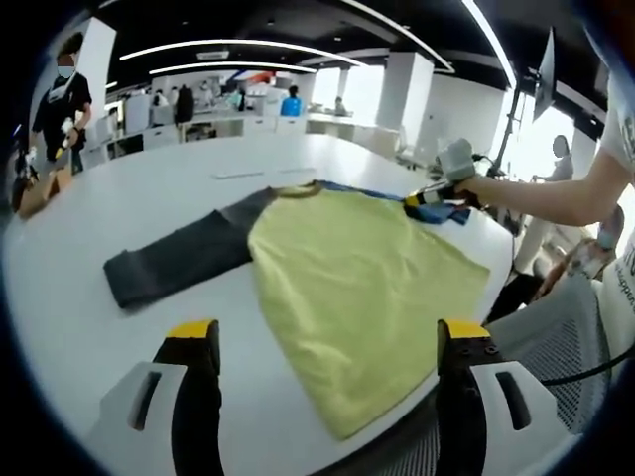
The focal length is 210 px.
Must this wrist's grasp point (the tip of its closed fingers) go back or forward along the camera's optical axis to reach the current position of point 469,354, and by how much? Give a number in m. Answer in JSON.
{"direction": "back", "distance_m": 0.055}

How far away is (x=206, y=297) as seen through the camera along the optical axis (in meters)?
0.208

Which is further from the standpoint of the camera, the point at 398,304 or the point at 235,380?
the point at 398,304

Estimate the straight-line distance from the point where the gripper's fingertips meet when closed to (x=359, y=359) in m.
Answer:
0.095

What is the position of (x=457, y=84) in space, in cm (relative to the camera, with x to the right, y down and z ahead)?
(279.8, -319.0, 293.6)

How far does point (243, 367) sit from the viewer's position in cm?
15.4

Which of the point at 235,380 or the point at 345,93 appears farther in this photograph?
the point at 345,93

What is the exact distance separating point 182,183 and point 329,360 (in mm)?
514

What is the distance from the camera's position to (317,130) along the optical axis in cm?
270.0

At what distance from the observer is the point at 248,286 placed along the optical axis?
235mm

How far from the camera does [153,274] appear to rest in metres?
0.210

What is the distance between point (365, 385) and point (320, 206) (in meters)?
0.325

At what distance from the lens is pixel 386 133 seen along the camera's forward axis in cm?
298.9

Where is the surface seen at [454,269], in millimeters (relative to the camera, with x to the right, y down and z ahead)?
(221, 58, 309)

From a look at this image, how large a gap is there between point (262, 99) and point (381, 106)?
8.970 feet

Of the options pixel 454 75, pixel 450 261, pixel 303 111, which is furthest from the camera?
pixel 454 75

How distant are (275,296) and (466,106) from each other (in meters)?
4.867

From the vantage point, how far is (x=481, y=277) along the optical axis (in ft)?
0.985

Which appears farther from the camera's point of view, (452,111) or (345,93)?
(345,93)

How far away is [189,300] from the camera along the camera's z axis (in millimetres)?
197

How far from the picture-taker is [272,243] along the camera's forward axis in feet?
0.988

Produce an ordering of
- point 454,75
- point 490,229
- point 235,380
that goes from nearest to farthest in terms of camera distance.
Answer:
point 235,380 → point 490,229 → point 454,75

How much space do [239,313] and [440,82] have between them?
5.263m

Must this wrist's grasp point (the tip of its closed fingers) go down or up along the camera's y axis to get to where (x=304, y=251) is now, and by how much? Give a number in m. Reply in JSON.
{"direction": "up", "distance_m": 0.027}

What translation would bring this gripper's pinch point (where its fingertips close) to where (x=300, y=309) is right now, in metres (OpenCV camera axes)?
(-0.026, 0.031, 0.094)

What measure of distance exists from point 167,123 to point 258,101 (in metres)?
1.129

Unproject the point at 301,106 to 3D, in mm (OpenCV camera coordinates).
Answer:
(-306, -1584, 2242)
